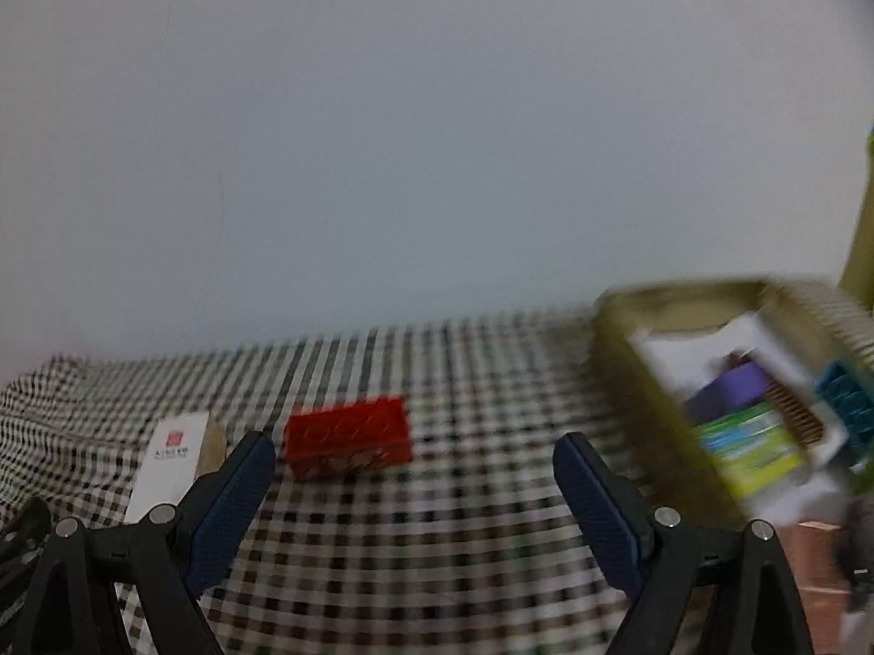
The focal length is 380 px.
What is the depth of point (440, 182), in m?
0.229
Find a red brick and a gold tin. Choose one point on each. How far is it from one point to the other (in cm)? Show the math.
Red brick: at (349, 438), depth ≈ 16.7 cm
Gold tin: at (640, 393), depth ≈ 15.6 cm
Offset in the image plane ≈ 13.8 cm
Depth offset = 16.7 - 15.6 = 1.1 cm
Total distance = √(offset in the image plane² + depth offset²) = √(13.8² + 1.1²) = 13.8 cm
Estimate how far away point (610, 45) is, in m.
0.174
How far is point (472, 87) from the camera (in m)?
0.196
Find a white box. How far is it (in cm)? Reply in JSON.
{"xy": [171, 461], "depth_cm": 15.5}
